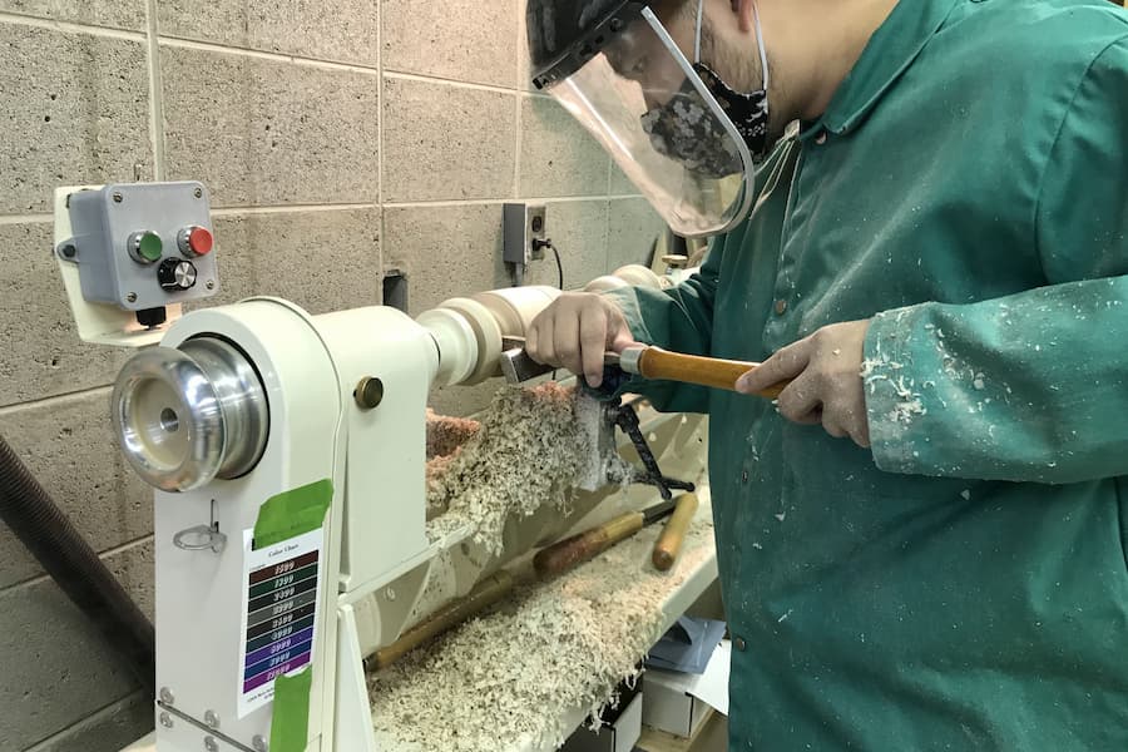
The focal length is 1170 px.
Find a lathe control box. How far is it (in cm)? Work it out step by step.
Location: (142, 246)
Opposite edges: (60, 240), (214, 260)
Size in pixels = √((214 − 60)² + (260 − 240)²) = 155 px
Physical size ≈ 14.1 cm
Depth = focal length × physical size / size in pixels = 1170 × 14.1 / 155 = 106.4 cm
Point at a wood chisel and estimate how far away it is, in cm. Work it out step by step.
Location: (644, 367)
Opposite edges: (501, 357), (787, 382)
Size in pixels = √((787 − 501)² + (382 − 357)²) = 287 px
Physical size ≈ 28.0 cm
Depth = focal length × physical size / size in pixels = 1170 × 28.0 / 287 = 114.1 cm
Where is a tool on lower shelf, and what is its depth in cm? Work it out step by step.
Location: (597, 539)
Opposite edges: (534, 568), (694, 505)
Size in pixels = √((694 − 534)² + (568 − 505)²) = 172 px
Physical size ≈ 22.7 cm
Depth = focal length × physical size / size in pixels = 1170 × 22.7 / 172 = 154.4 cm
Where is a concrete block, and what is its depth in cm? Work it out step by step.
Location: (268, 128)
Opposite edges: (166, 105), (376, 153)
Size in pixels = √((376 − 166)² + (153 − 105)²) = 215 px
Physical size ≈ 28.2 cm
Depth = focal length × physical size / size in pixels = 1170 × 28.2 / 215 = 153.5 cm
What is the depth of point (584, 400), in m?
1.322
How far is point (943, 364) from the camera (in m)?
0.969
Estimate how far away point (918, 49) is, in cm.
108.0
